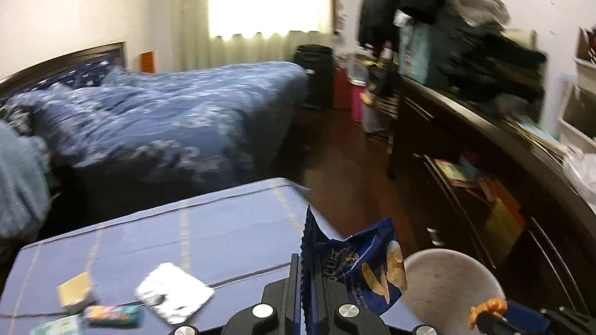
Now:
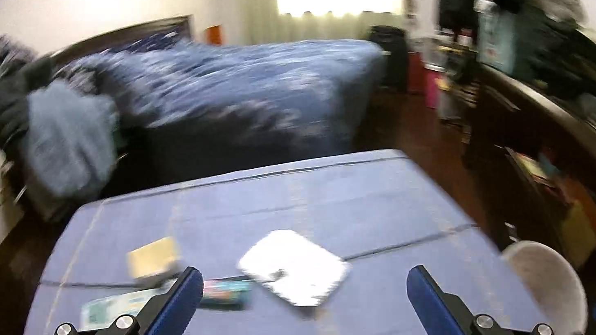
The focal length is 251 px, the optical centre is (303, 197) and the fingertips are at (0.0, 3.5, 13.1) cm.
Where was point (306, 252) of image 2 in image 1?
[181, 281]
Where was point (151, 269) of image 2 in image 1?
[73, 299]
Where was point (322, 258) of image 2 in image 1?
[192, 285]
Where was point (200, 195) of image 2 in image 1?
[112, 234]
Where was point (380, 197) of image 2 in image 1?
[258, 227]
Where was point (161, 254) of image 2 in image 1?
[79, 287]
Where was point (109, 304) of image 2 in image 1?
[48, 328]
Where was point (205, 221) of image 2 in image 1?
[115, 257]
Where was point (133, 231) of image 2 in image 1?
[63, 268]
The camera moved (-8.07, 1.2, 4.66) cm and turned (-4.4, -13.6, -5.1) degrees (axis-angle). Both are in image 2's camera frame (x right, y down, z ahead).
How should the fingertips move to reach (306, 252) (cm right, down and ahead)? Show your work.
Same point in image 1: (181, 281)
Lens distortion: too large to triangulate
Estimated depth: about 22.7 cm
Right of the camera = (x - centre x) * depth / focal length = (306 - 303) * 22.7 / 251 = 0.3 cm
Down from the camera = (y - centre y) * depth / focal length = (252 - 197) * 22.7 / 251 = 5.0 cm
Offset = (right, down, depth) - fingertips = (0.3, 5.0, 22.7) - (0.0, 3.5, 13.1) = (0.3, 1.5, 9.6) cm
Between the fingers? no
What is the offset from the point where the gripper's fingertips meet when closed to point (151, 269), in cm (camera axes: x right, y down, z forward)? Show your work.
Same point in image 1: (73, 299)
Lens distortion: too large to triangulate
Estimated depth: about 19.7 cm
Right of the camera: about -14.2 cm
Down from the camera: about 6.8 cm
Offset = (right, down, depth) - fingertips = (-14.2, 6.8, 19.7) - (0.0, 3.5, 13.1) = (-14.2, 3.3, 6.6) cm
Between the fingers? no
